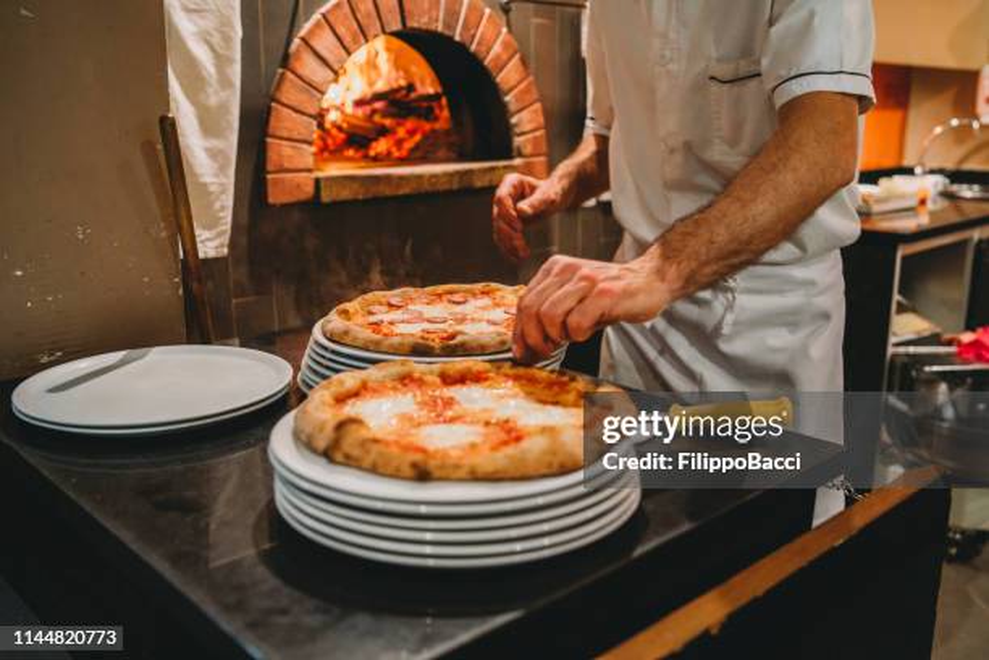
### How big is the margherita pizza at pixel (450, 419) along its longest side?
30.9 centimetres

### Before I go further, how long is the stack of white plates at pixel (443, 510)?
29.5 centimetres

### how far away is the white plate at pixel (443, 507) from the camera in this shot
112.2 centimetres

